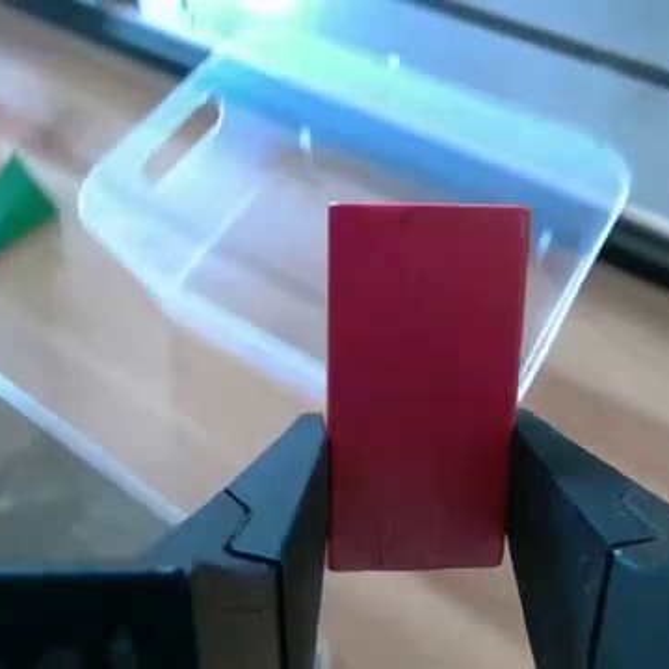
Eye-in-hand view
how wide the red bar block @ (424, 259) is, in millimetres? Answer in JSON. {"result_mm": 29}
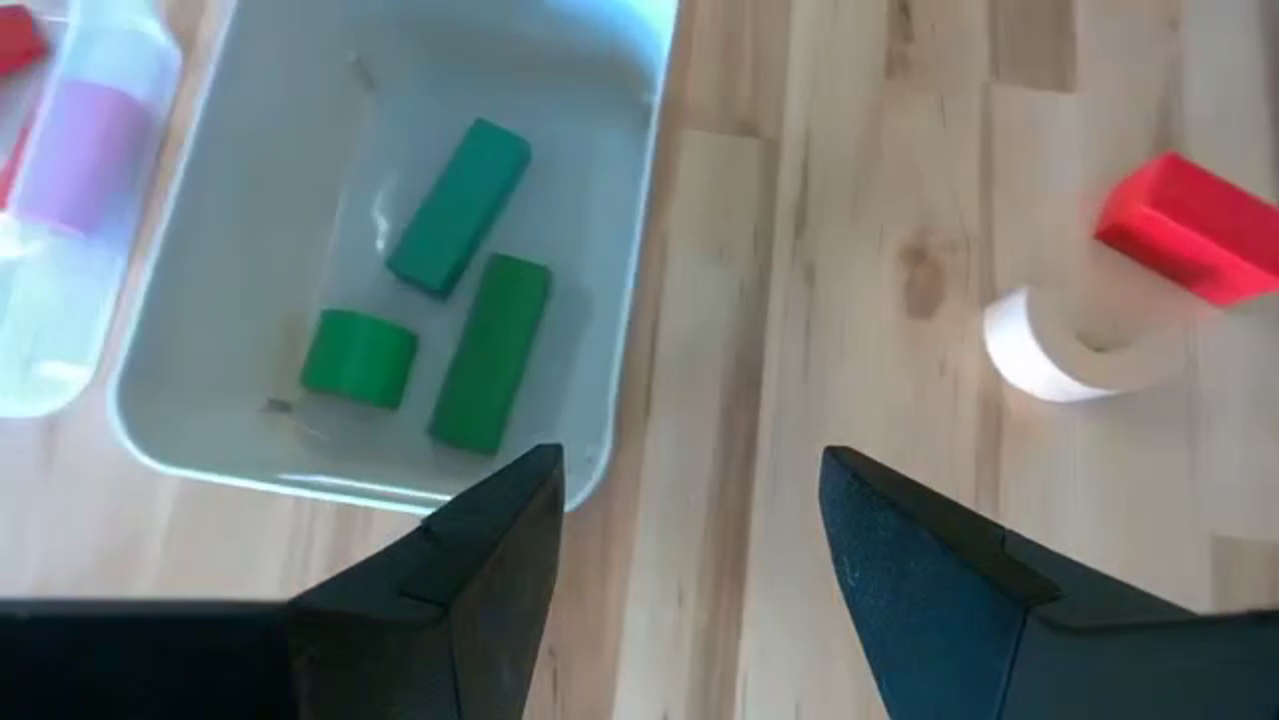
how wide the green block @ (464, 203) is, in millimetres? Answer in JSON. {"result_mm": 27}
